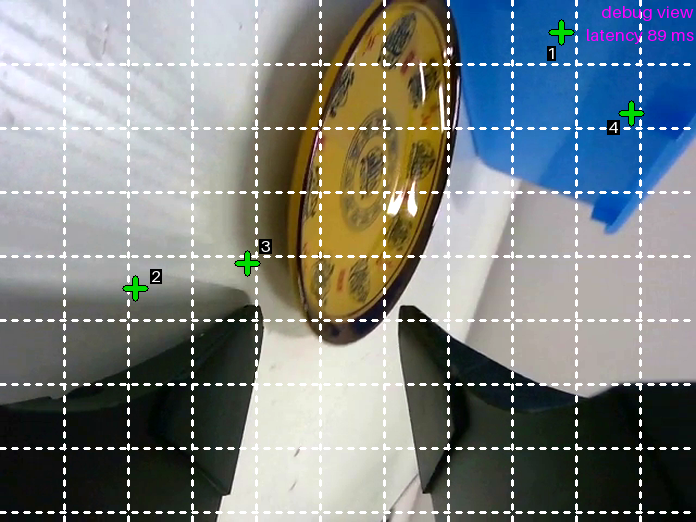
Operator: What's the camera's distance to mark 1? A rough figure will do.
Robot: Around 196 millimeters.
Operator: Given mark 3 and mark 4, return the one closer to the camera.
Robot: Mark 3.
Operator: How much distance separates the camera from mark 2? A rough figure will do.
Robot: Around 106 millimeters.
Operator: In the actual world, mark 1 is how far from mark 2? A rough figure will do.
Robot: Around 211 millimeters.
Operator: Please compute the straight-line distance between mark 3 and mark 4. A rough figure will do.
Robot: Around 211 millimeters.
